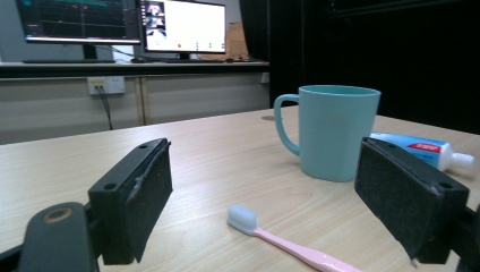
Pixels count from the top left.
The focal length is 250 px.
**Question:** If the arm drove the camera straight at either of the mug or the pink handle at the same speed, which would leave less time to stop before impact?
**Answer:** the pink handle

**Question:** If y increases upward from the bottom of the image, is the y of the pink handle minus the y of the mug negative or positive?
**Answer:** negative

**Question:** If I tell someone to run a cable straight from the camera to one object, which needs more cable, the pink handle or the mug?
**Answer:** the mug

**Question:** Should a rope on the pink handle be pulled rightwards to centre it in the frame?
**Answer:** no

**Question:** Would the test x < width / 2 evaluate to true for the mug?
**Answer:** no

